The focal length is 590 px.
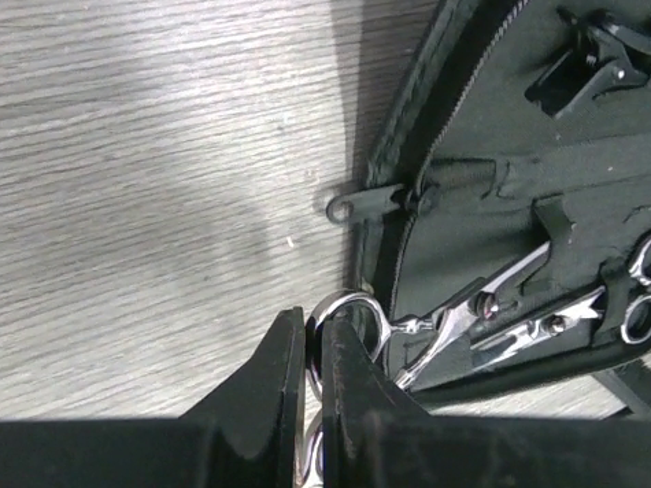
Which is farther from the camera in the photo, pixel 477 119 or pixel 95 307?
pixel 477 119

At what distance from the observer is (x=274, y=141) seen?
167 millimetres

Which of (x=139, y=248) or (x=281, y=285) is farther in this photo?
(x=281, y=285)

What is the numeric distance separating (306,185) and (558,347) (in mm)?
159

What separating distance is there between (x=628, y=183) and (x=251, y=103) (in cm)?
17.0

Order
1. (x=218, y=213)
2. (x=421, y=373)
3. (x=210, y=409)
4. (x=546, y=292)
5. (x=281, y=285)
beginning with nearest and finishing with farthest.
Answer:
(x=210, y=409), (x=218, y=213), (x=281, y=285), (x=421, y=373), (x=546, y=292)

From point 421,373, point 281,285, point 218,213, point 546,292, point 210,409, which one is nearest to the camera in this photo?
point 210,409

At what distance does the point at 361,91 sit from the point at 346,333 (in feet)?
0.27

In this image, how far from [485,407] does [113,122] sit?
0.674ft

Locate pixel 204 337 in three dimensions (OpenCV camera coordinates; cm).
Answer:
(-3.7, 2.9, 18.3)

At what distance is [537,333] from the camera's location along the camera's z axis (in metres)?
0.25

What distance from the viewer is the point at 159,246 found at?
6.42 inches

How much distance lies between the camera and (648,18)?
19.5cm

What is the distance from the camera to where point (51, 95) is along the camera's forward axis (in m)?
0.14

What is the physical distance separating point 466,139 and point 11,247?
13.3 centimetres

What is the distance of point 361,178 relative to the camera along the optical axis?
0.19 meters

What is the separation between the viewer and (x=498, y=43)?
169mm

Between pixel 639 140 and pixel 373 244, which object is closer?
pixel 373 244

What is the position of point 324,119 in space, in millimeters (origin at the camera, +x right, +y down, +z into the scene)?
(0, -36, 172)

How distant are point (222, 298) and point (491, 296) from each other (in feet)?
0.34

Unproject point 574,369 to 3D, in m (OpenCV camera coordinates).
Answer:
(0.117, 0.059, 0.276)

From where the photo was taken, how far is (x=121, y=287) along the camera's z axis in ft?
0.53

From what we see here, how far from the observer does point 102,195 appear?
5.89 inches
